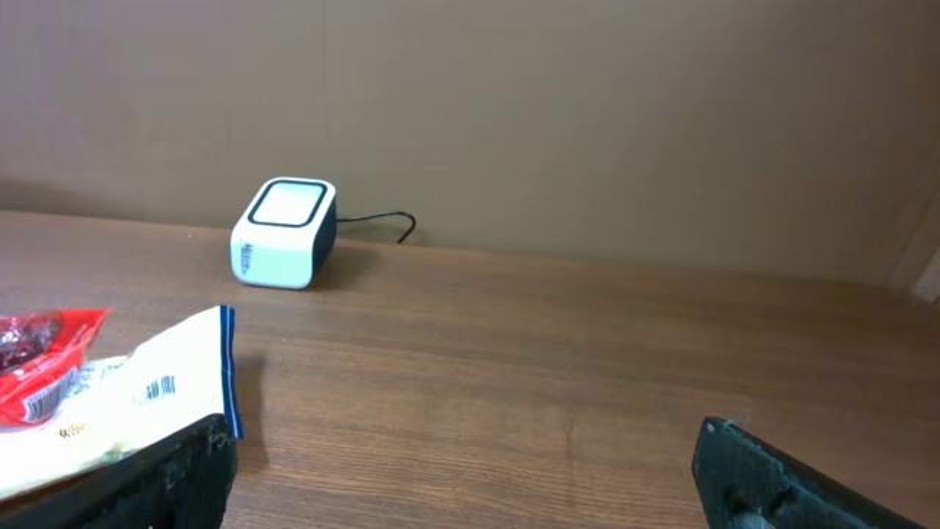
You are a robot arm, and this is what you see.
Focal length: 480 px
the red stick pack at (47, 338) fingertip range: 354 mm
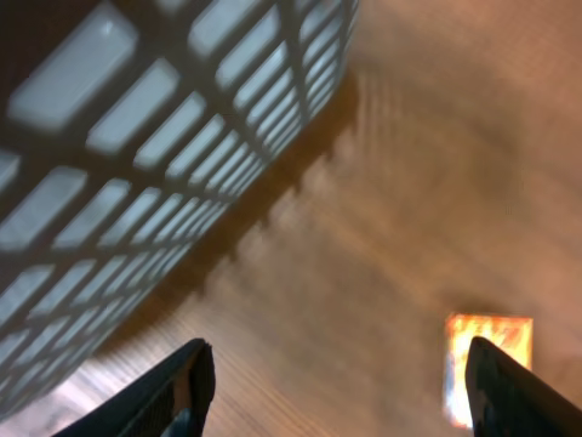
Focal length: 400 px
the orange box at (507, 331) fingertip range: 219 mm
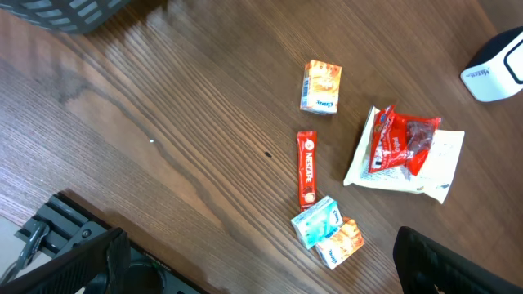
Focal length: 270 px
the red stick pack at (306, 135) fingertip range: 331 mm
